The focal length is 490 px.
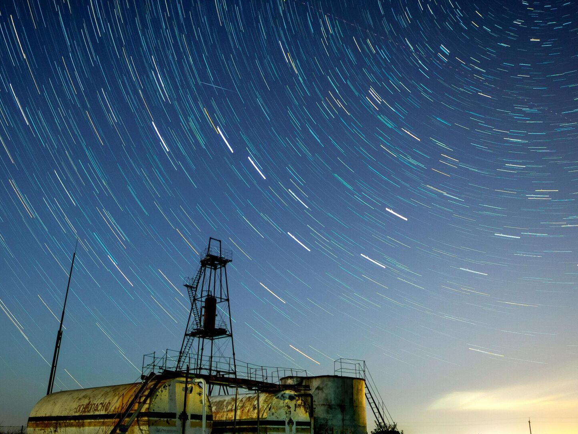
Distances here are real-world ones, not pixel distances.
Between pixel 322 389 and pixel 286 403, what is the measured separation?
11.4 feet

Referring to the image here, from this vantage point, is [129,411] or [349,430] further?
[349,430]

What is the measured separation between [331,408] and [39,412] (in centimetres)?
1751

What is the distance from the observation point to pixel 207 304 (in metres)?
38.2

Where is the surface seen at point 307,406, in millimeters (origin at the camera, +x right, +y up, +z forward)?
(1075, -11257, 29310)

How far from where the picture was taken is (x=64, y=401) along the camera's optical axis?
27321 mm

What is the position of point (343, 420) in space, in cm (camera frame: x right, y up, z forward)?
(329, -1242, 3010)

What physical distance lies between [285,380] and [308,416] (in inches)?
140

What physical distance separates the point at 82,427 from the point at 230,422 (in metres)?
7.94

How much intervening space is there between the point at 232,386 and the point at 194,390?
327 cm

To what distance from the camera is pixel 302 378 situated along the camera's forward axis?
3193 centimetres

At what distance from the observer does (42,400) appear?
29.5 m

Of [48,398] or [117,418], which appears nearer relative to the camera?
[117,418]

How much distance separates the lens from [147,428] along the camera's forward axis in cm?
2205

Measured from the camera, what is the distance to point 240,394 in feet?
96.1

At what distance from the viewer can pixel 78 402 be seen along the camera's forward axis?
26.0 metres

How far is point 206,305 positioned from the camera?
38.2 meters

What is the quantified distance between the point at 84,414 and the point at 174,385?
529 cm

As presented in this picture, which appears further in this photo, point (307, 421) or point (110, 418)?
point (307, 421)

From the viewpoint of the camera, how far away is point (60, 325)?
36.2 metres

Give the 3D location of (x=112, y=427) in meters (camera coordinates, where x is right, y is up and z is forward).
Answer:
(-8.35, -9.97, 22.79)
